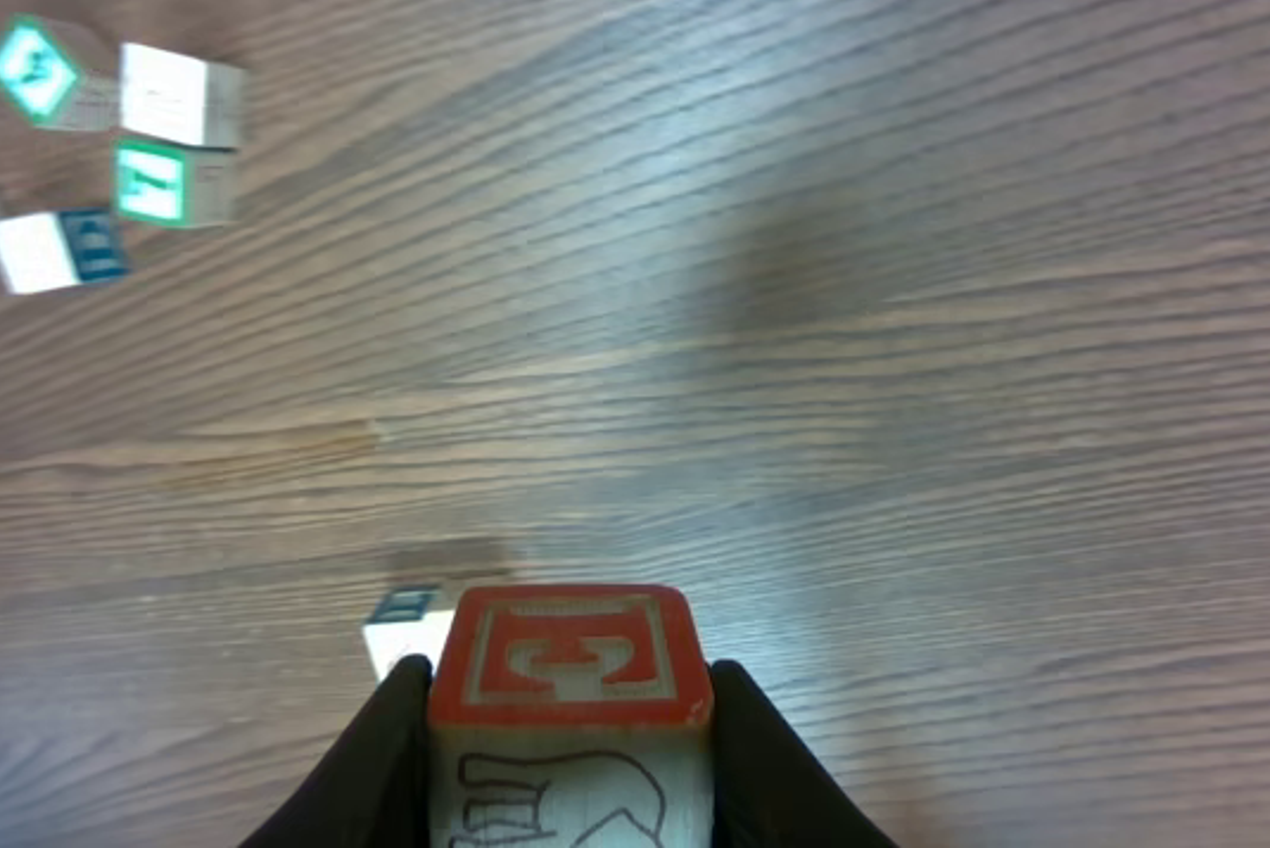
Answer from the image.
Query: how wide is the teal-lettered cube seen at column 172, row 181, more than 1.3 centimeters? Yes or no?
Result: yes
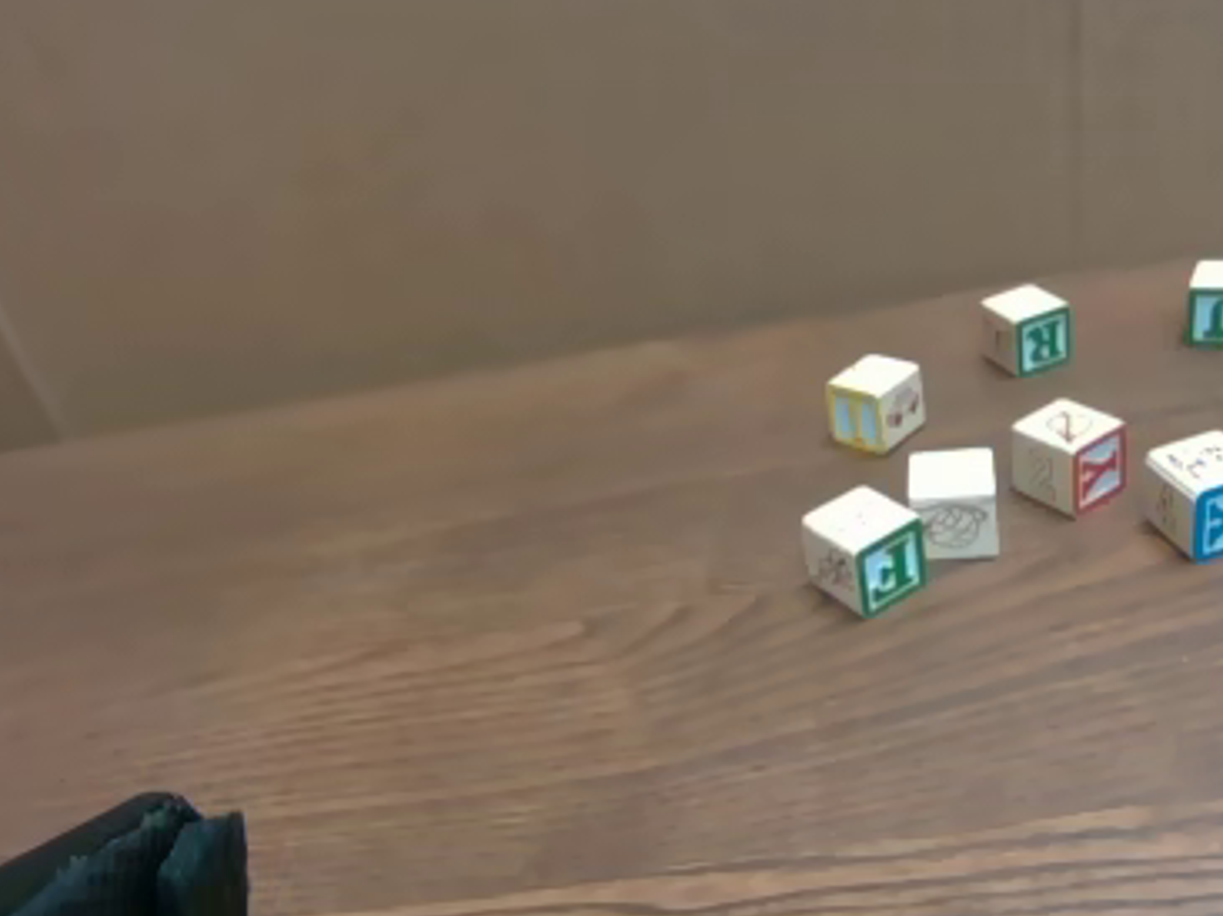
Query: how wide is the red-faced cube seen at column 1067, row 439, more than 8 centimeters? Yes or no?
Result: no
